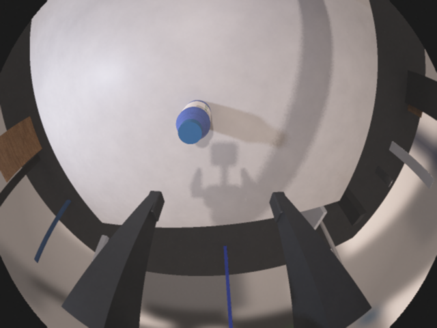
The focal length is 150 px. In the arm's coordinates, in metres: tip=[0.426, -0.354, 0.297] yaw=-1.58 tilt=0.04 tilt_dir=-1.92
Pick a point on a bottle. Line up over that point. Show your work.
Bottle: at (193, 119)
Where the gripper would land: (213, 117)
Offset right in the picture ~ -0.026 m
Offset up in the picture ~ 0.024 m
Picture right, in the arm's axes = (cos(yaw), sin(yaw)) = (cos(-1.58), sin(-1.58)) = (-0.009, -1.000)
Picture up, in the arm's axes = (-sin(yaw), cos(yaw)) = (1.000, -0.009)
Move = offset right * picture right + offset up * picture up = -0.026 * (-0.009, -1.000) + 0.024 * (1.000, -0.009) = (0.024, 0.026) m
Target = tip + move = (0.426, -0.354) + (0.024, 0.026) = (0.450, -0.328) m
Length of the move = sqrt(0.024**2 + 0.026**2) = 0.035 m
Lined up before moving (within 0.02 m)? 0.035 >= 0.02, so no
